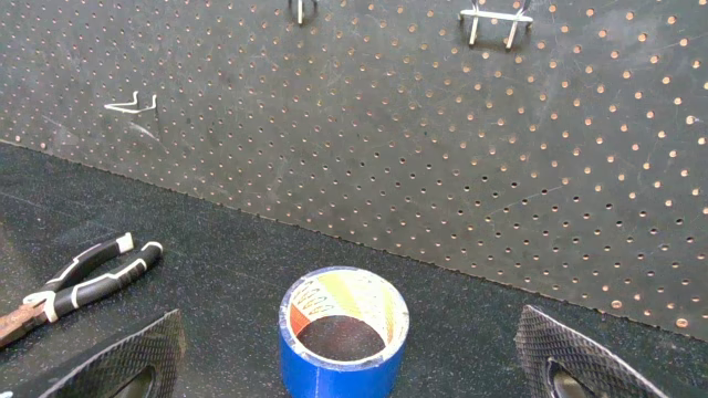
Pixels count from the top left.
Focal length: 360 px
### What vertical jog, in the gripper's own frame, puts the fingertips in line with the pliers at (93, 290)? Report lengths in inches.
Down: 5.0 inches.

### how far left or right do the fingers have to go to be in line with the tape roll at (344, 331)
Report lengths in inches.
Left: 0.4 inches.

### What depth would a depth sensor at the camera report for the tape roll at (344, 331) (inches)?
About 11.7 inches.

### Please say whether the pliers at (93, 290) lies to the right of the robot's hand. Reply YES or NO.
NO.

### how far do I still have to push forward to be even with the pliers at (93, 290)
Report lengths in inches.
About 5.7 inches.

